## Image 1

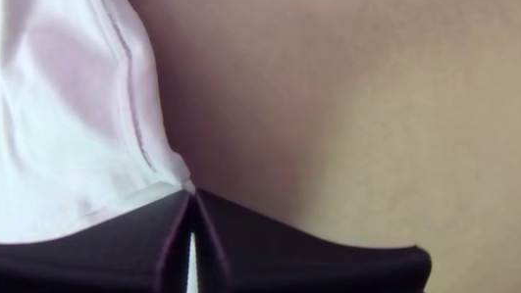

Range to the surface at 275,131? From the lens, the surface at 275,131 is about 15.1 cm away.
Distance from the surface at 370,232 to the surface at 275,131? Taking depth into account, the surface at 275,131 and the surface at 370,232 are 6.8 cm apart.
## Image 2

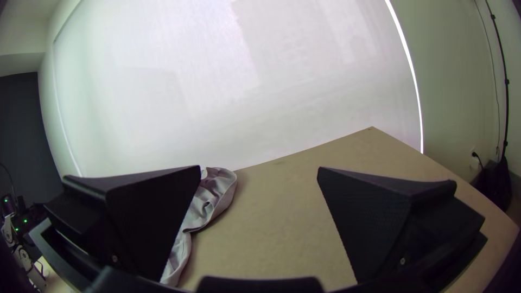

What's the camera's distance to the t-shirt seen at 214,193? Looking through the camera, the t-shirt seen at 214,193 is about 44.7 cm away.
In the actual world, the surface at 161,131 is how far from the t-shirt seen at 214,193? Straight-line distance, the surface at 161,131 to the t-shirt seen at 214,193: 34.4 cm.
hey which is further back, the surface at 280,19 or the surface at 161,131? Of the surface at 280,19 and the surface at 161,131, the more distant from the viewpoint is the surface at 161,131.
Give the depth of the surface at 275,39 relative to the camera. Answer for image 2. The surface at 275,39 has a depth from the camera of 54.0 cm.
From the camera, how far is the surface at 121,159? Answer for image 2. From where the picture was taken, the surface at 121,159 is about 68.0 cm away.
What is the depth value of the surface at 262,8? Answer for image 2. The range from the camera to the surface at 262,8 is 52.4 cm.
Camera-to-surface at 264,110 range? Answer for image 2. The distance between the lens and the surface at 264,110 is 58.1 cm.
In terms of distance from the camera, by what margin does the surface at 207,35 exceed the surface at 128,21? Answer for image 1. Compared with the surface at 128,21, the surface at 207,35 is farther from the lens by 2.3 cm.
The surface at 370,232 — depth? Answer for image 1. The surface at 370,232 lies at roughly 15.3 cm from the camera.
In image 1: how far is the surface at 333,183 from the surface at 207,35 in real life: The actual distance between the surface at 207,35 and the surface at 333,183 is close to 8.9 cm.
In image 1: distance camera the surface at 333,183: The surface at 333,183 sits 15.1 cm from the camera.
